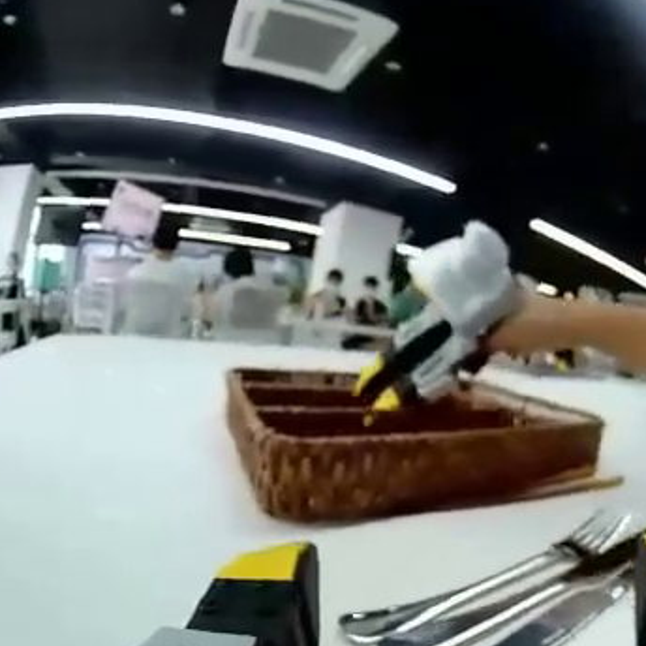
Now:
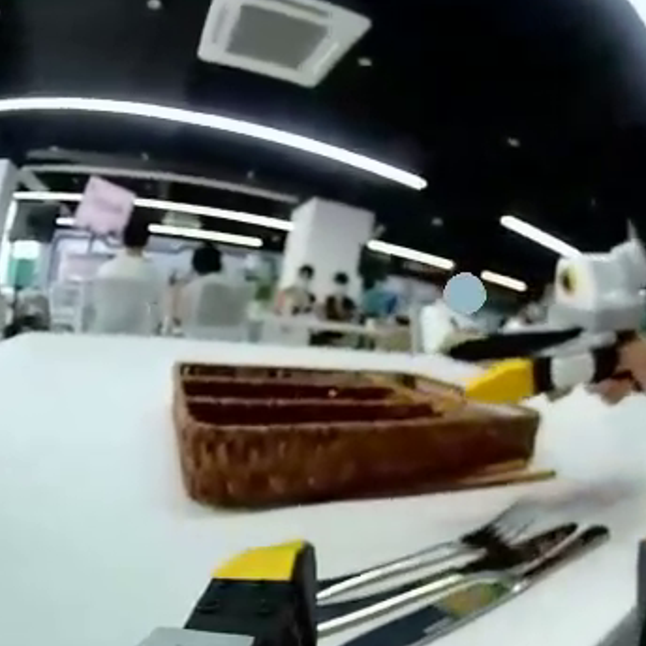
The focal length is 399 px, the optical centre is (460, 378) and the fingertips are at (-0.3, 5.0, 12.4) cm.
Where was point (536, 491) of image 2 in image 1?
[609, 497]
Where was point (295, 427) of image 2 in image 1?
[383, 438]
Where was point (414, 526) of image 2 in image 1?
[506, 536]
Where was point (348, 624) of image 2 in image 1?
[468, 642]
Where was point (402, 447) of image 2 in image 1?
[484, 457]
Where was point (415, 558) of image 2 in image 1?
[519, 568]
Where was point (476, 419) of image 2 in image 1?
[551, 428]
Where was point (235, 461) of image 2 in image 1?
[320, 474]
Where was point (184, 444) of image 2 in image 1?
[259, 456]
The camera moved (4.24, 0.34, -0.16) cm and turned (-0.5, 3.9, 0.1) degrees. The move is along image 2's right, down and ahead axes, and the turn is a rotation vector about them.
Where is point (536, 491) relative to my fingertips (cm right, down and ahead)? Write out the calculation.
Same point in image 1: (609, 497)
Lens distortion: too large to triangulate
Estimated depth ≈ 33.6 cm
Right of the camera ≈ 6.6 cm
Down from the camera ≈ 9.9 cm
Offset = (right, down, depth) − fingertips = (6.6, 9.9, 33.6) − (-0.3, 5.0, 12.4) = (6.9, 4.9, 21.2) cm
If I closed now, would that point be between the fingertips? no
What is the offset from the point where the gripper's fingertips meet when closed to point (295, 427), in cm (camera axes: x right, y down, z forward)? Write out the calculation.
Same point in image 1: (383, 438)
Lens distortion: too large to triangulate
Estimated depth ≈ 23.8 cm
Right of the camera ≈ -10.5 cm
Down from the camera ≈ 3.1 cm
Offset = (right, down, depth) − fingertips = (-10.5, 3.1, 23.8) − (-0.3, 5.0, 12.4) = (-10.2, -1.9, 11.4) cm
If I closed now, would that point be between the fingertips? no
